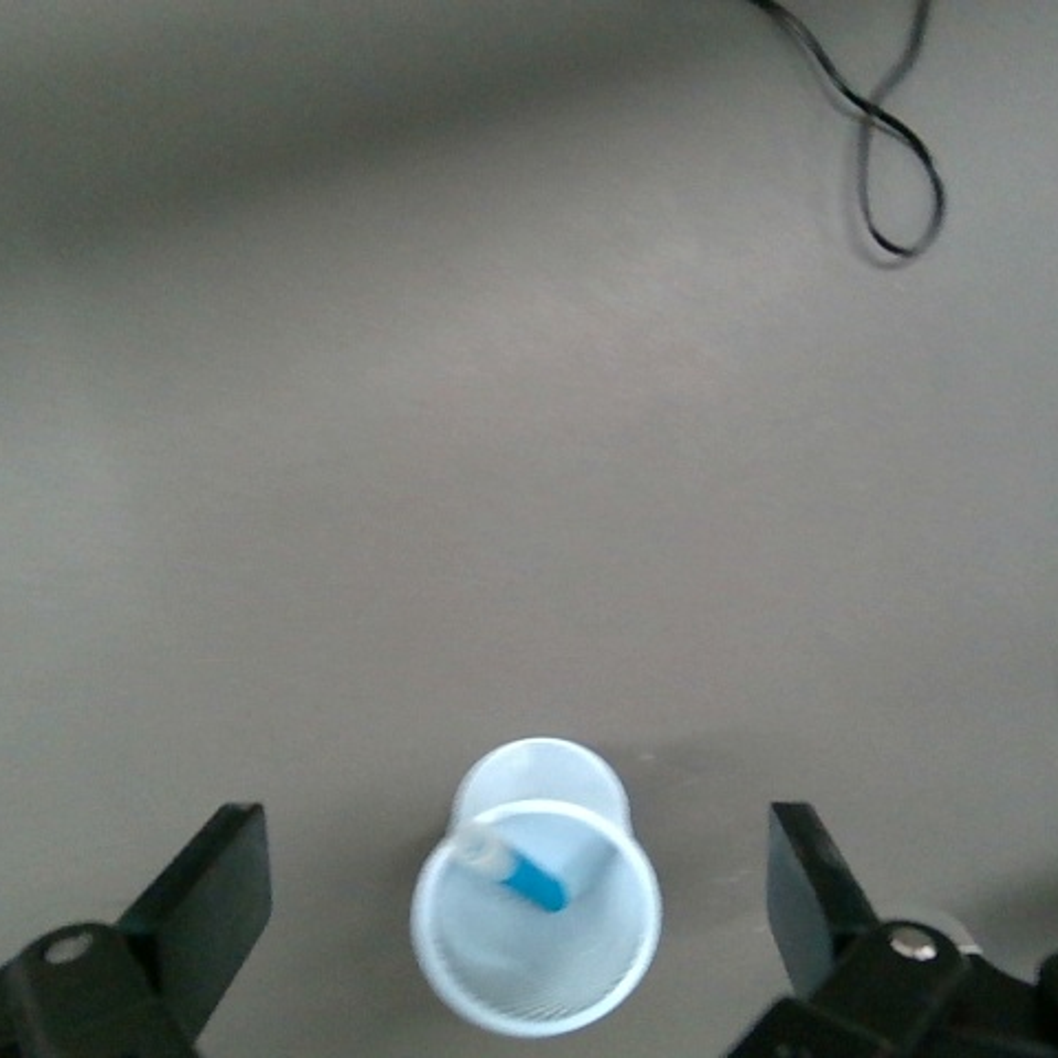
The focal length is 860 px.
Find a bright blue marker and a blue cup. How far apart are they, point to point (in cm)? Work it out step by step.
Bright blue marker: pixel (514, 871), depth ≈ 36.9 cm
Blue cup: pixel (609, 970), depth ≈ 31.9 cm
Difference across the image ≈ 4.2 cm
Depth difference = 36.9 - 31.9 = 5.0 cm
Distance = sqrt(difference across the image^2 + depth difference^2) = sqrt(4.2^2 + 5.0^2) = 6.5 cm
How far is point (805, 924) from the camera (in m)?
0.123
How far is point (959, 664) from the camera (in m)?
0.416
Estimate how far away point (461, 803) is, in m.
0.393
